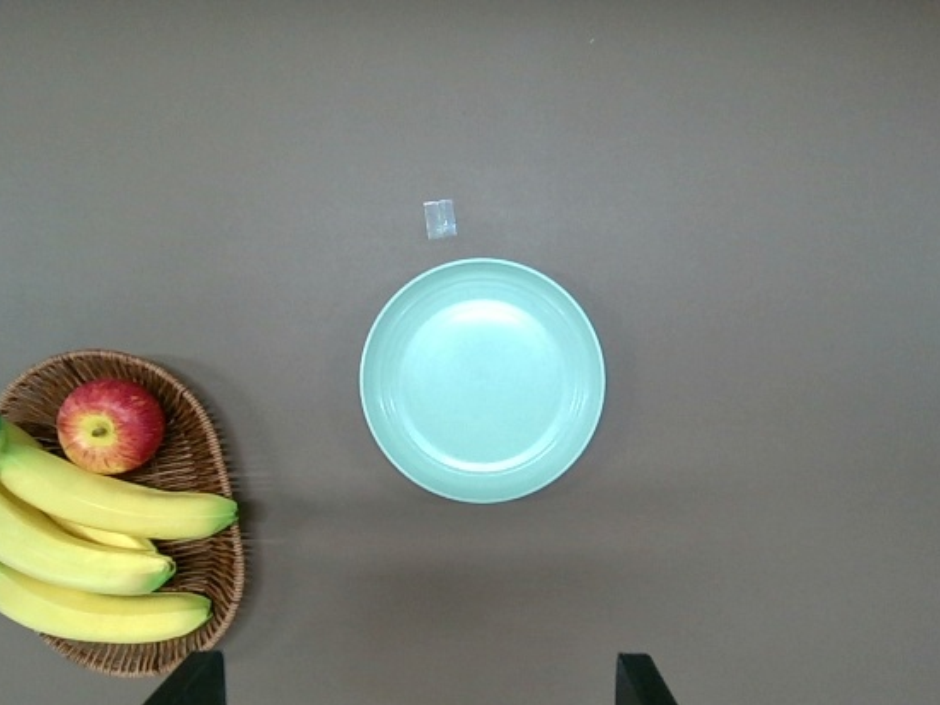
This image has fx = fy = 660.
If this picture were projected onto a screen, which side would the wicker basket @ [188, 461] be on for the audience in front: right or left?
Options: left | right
left

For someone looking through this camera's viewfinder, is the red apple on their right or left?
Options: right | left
left

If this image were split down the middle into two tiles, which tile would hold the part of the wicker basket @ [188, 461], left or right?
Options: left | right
left

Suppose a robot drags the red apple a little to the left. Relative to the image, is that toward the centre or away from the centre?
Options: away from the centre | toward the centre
away from the centre

